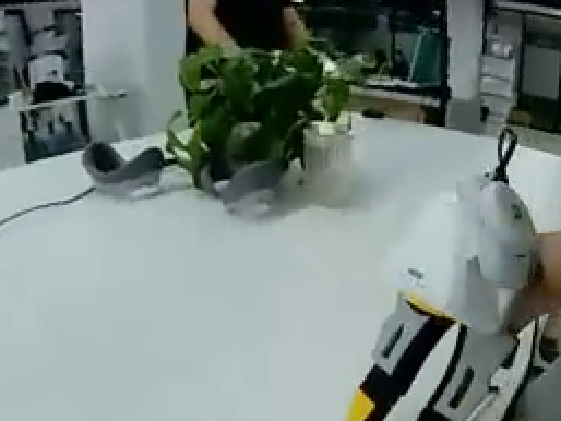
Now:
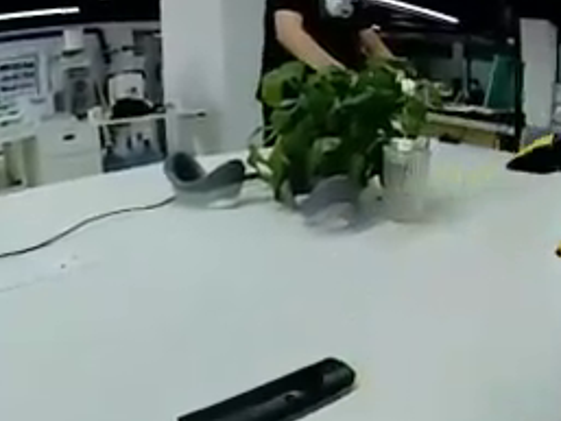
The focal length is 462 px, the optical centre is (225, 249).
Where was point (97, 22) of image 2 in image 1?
[18, 3]
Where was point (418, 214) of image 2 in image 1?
[341, 197]
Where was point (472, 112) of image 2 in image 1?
[396, 86]
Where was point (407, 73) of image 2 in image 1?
[328, 53]
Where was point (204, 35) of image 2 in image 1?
[124, 14]
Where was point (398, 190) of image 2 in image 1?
[320, 174]
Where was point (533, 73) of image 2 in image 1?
[459, 45]
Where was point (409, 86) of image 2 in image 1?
[330, 67]
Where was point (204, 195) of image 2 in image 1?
[123, 184]
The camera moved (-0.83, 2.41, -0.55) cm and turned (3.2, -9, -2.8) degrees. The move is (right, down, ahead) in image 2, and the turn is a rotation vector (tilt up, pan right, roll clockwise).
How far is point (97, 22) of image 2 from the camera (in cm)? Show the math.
Same point in image 1: (18, 3)
Lens distortion: too large to triangulate
Estimated depth ≈ 537.6 cm
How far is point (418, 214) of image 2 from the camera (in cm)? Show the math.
Same point in image 1: (341, 197)
Lens distortion: too large to triangulate
Estimated depth ≈ 74.7 cm
